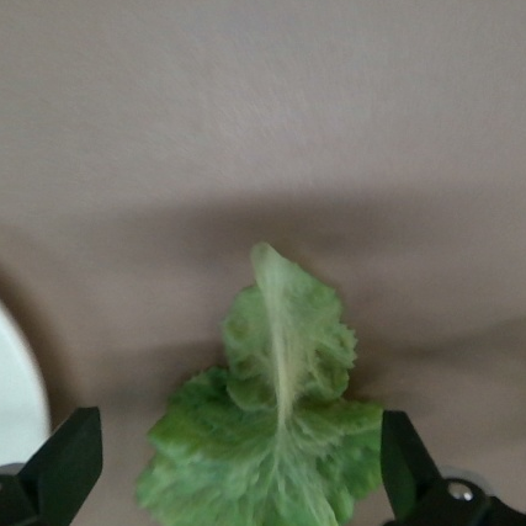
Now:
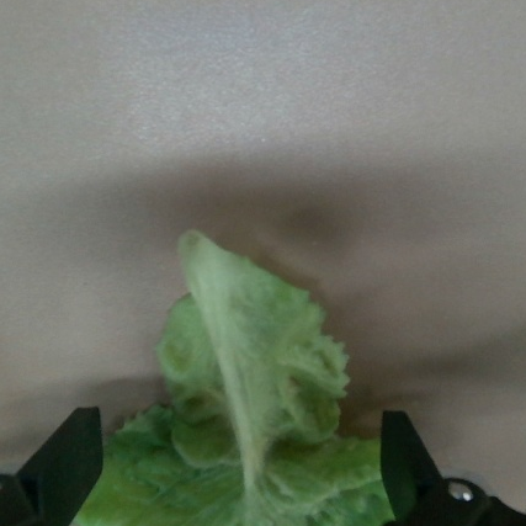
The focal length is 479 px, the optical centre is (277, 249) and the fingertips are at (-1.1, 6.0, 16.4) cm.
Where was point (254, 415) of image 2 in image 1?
[290, 373]
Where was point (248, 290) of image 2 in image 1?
[295, 285]
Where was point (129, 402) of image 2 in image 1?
[195, 362]
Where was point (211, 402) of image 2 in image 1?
[258, 364]
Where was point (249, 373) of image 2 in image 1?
[290, 343]
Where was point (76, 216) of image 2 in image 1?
[174, 228]
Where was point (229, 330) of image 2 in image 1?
[281, 311]
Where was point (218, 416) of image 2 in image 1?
[261, 375]
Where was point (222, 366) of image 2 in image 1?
[273, 335]
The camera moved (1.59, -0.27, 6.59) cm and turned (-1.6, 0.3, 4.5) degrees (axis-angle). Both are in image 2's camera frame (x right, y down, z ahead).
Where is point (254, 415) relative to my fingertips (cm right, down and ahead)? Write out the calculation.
Same point in image 1: (290, 373)
Lens distortion: small
Without the rotation = (290, 373) rotated by (1.6, -0.3, -4.5) degrees = (297, 358)
Disparity in y = 358 - 415 = -57 px
Pixels from centre = 358 - 249 = 109 px
Depth = (focal length * move down - pixels from centre * move ahead) / disparity = (479 * (-0.27) - 109 * 6.59) / (-57) = (-129.33 - 718.31) / (-57) = -847.64 / (-57) = 14.9 cm
Right of the camera = (x - centre x) * depth / focal length = (254 - 277) * 14.9 / 479 = -0.7 cm
Down from the camera = (y - centre y) * depth / focal length = (415 - 249) * 14.9 / 479 = 5.2 cm
Offset = (right, down, depth) - fingertips = (-0.7, 5.2, 14.9) - (-1.1, 6.0, 16.4) = (0.4, -0.8, -1.5) cm
Would closing now pinch that exact spot? yes
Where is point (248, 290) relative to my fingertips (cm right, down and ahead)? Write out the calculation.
Same point in image 1: (295, 285)
Lens distortion: small
Without the rotation = (295, 285) rotated by (1.6, -0.3, -4.5) degrees = (295, 270)
Disparity in x = 295 - 248 = 47 px
Pixels from centre = 295 - 277 = 18 px
Depth = (focal length * move right - pixels from centre * move ahead) / disparity = (479 * 1.59 - 18 * 6.59) / 47 = (761.61 - 118.62) / 47 = 642.99 / 47 = 13.7 cm
Right of the camera = (x - centre x) * depth / focal length = (248 - 277) * 13.7 / 479 = -0.8 cm
Down from the camera = (y - centre y) * depth / focal length = (290 - 249) * 13.7 / 479 = 1.2 cm
Offset = (right, down, depth) - fingertips = (-0.8, 1.2, 13.7) - (-1.1, 6.0, 16.4) = (0.3, -4.8, -2.7) cm
Would closing now pinch that exact spot? no
